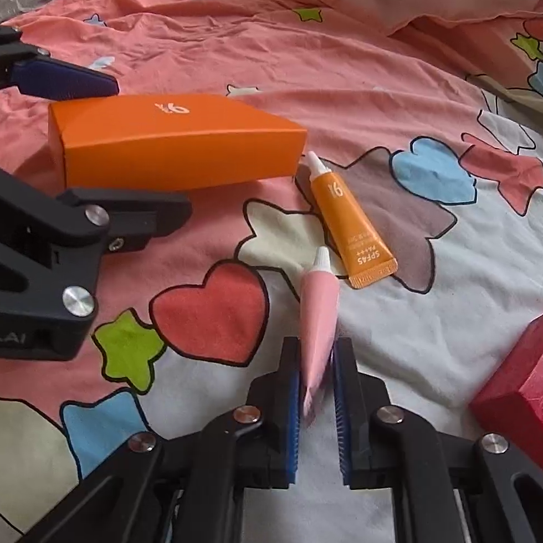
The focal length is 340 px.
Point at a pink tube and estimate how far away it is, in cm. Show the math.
Pixel: (320, 290)
Endpoints: (300, 334), (334, 336)
Apparent span = sqrt((334 - 300)^2 + (336 - 334)^2) = 34 px
Physical span: about 1.2 cm
Depth = focal length * physical span / apparent span = 340 * 1.2 / 34 = 12.0 cm
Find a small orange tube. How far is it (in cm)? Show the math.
Pixel: (369, 260)
Endpoints: (331, 171), (377, 281)
Apparent span = sqrt((377 - 331)^2 + (281 - 171)^2) = 119 px
Physical span: about 5.7 cm
Depth = focal length * physical span / apparent span = 340 * 5.7 / 119 = 16.3 cm
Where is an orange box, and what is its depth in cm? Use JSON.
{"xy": [163, 142], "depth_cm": 9.7}
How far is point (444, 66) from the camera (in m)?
0.284
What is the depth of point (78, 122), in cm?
8.9
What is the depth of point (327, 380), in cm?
11.5
